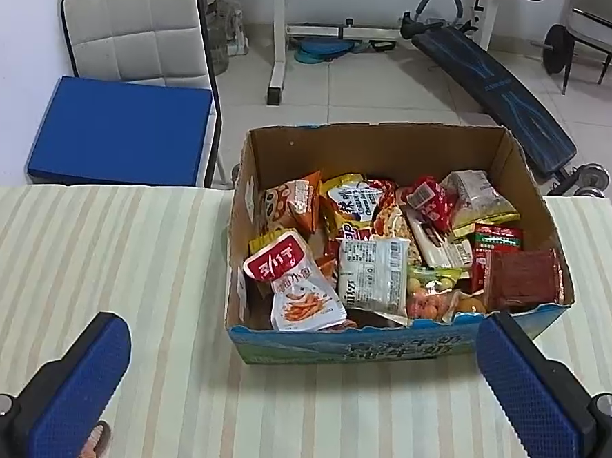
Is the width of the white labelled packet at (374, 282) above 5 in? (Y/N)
N
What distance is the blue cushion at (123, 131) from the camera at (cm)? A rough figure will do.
98 cm
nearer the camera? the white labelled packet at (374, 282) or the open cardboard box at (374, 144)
the white labelled packet
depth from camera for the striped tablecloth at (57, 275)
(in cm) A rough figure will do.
51 cm
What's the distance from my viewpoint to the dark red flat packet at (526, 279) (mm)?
395 mm
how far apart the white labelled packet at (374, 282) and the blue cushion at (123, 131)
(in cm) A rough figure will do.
79 cm
